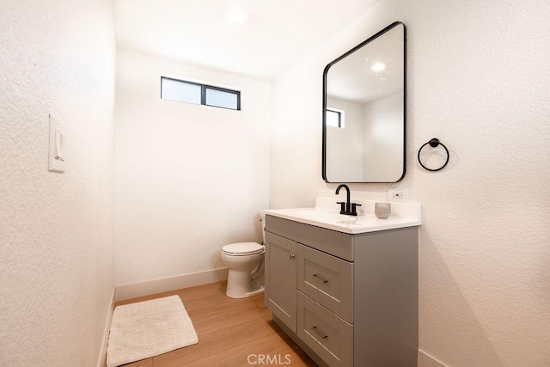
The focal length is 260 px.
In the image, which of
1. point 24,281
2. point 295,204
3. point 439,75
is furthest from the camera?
point 295,204

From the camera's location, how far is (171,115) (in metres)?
2.77

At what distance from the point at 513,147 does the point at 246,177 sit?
8.11 feet

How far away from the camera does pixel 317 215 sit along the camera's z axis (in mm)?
1981

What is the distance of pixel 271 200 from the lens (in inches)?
130

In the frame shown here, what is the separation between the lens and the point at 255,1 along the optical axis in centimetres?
191

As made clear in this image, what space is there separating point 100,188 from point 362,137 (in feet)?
6.12

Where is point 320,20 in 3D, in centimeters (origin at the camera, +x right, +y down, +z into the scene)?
(38, -135, 211)

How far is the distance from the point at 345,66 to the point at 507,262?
67.9 inches

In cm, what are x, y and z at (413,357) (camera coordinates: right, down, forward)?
(86, 108, 158)

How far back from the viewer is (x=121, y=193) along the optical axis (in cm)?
253

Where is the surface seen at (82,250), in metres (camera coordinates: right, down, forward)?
(-0.77, 0.27, 1.02)

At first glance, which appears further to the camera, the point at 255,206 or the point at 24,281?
the point at 255,206

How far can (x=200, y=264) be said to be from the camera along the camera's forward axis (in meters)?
2.91

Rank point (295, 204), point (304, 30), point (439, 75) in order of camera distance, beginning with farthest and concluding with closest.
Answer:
1. point (295, 204)
2. point (304, 30)
3. point (439, 75)

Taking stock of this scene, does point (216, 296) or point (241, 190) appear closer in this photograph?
point (216, 296)

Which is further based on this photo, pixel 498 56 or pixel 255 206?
pixel 255 206

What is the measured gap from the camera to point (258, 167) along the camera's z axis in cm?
328

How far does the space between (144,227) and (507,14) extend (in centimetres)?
311

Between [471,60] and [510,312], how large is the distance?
1298 mm

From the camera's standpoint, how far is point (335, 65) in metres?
2.25

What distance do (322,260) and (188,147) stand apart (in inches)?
79.6

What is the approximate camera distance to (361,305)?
1337 mm
